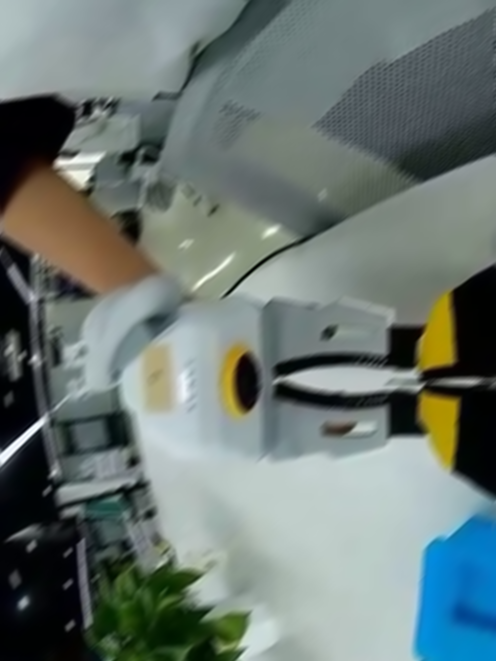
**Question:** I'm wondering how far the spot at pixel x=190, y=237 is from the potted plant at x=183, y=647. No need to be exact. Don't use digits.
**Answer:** Three hundred ten centimetres

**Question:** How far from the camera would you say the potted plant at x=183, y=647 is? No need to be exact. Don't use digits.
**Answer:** Twenty-eight centimetres

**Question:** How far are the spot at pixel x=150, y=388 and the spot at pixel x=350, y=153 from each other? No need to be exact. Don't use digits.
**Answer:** Twenty-five centimetres

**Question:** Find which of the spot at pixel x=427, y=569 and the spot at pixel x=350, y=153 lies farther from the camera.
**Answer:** The spot at pixel x=350, y=153

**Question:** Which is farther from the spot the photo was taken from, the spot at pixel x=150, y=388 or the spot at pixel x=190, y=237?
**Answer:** The spot at pixel x=190, y=237

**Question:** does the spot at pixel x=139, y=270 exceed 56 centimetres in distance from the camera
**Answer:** No

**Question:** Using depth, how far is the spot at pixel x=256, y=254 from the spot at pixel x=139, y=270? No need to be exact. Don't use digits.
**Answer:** One hundred eighty-four centimetres

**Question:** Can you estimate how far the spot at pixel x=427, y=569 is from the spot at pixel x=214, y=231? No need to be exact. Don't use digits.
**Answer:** Two hundred sixty-three centimetres

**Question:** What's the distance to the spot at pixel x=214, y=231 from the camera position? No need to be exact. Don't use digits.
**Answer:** Two hundred fifty-seven centimetres

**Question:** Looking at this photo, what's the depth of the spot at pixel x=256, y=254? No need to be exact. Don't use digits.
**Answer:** Two hundred three centimetres

